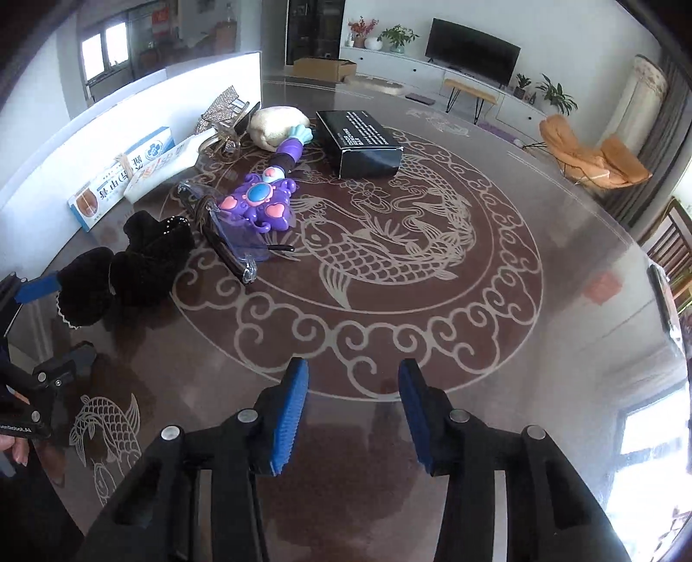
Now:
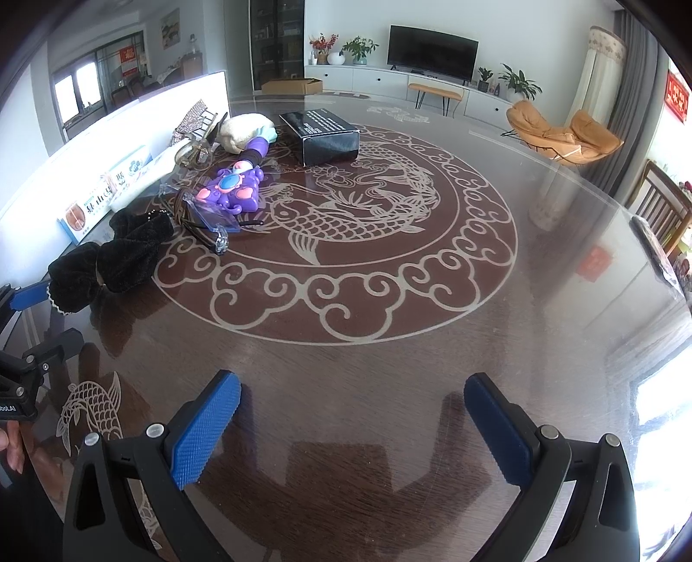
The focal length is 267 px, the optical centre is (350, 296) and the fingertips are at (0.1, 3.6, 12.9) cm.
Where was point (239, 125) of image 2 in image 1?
[272, 119]
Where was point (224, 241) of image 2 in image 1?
[252, 272]
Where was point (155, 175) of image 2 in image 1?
[176, 167]
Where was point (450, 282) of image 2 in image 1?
[474, 340]
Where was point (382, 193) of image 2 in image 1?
[419, 226]
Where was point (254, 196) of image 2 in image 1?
[285, 215]
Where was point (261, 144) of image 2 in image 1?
[295, 148]
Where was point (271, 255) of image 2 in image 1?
[300, 289]
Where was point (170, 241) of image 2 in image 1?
[190, 251]
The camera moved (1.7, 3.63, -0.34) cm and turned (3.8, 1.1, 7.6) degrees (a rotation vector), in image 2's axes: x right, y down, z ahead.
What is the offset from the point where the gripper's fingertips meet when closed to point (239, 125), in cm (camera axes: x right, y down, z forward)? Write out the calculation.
In image 1: (272, 119)
Lens distortion: too large to triangulate
Estimated depth ≈ 22.1 cm
Right of the camera ≈ -11.8 cm
Down from the camera ≈ -18.2 cm
Offset = (right, down, depth) − fingertips = (-11.8, -18.2, 22.1) − (0.1, 3.6, 12.9) = (-11.9, -21.8, 9.2) cm
Would the fingertips close on that exact spot? no
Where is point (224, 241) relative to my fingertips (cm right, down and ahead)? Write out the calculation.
In image 1: (252, 272)
Lens distortion: too large to triangulate
Estimated depth ≈ 14.4 cm
Right of the camera ≈ -7.5 cm
Down from the camera ≈ -3.3 cm
Offset = (right, down, depth) − fingertips = (-7.5, -3.3, 14.4) − (0.1, 3.6, 12.9) = (-7.6, -6.9, 1.5) cm
Would the fingertips close on that exact spot? no
